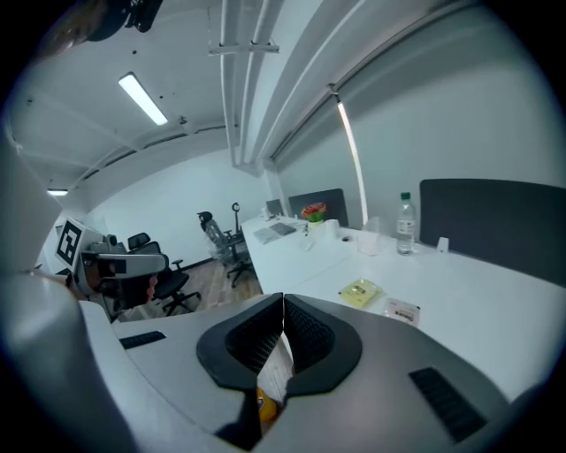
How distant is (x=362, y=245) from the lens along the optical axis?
1.621 feet

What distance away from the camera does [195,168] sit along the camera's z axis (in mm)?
2578

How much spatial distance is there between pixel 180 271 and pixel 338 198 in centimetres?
213.2

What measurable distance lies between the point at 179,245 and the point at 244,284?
2.093m

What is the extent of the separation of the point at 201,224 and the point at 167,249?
1928 mm

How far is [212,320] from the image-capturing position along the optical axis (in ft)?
0.194

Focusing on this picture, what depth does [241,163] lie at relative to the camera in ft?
9.470

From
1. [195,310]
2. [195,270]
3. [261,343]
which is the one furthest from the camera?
[195,270]

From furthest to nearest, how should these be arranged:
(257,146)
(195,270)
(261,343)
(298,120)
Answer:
(195,270) → (257,146) → (298,120) → (261,343)

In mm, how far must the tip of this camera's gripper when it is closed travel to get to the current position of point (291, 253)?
587

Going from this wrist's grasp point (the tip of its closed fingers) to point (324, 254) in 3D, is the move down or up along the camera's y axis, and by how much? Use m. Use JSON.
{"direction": "down", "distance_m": 0.061}

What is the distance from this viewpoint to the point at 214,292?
5.756ft

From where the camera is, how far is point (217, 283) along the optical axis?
6.520 ft

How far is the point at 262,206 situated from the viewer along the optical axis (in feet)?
10.500

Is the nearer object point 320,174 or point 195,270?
point 320,174

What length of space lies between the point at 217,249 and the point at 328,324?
1.898m

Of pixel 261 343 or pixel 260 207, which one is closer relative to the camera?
pixel 261 343

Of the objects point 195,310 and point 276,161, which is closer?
point 195,310

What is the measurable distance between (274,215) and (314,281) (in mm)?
1676

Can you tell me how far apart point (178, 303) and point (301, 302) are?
2172 millimetres

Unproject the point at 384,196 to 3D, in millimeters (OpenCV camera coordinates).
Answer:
(654, -208, 737)

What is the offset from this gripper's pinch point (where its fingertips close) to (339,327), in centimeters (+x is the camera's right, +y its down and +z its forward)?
(3.4, -0.5, -5.3)

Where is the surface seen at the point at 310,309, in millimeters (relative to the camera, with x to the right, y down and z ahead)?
(18, 53, 80)

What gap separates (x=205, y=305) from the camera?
58.58 inches

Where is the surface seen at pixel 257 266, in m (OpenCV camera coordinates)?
(-0.127, 0.188, 0.644)

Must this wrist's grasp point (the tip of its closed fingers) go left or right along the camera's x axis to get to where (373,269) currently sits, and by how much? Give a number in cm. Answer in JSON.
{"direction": "right", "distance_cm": 30.6}

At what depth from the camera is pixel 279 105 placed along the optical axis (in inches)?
42.90
